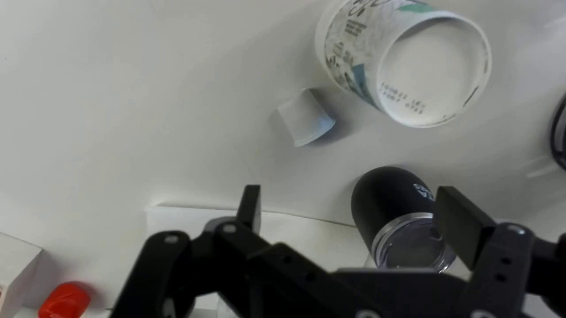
1. If you index the photo as a matrix with rows counted from the top, does the small white cup near <307, 120> sit in a later row than the black tumbler near <391, 195>?
No.
2. Which direction, left or right, would you tug the black tumbler near <391, 195> to get it nearer the middle of the image?
Left.
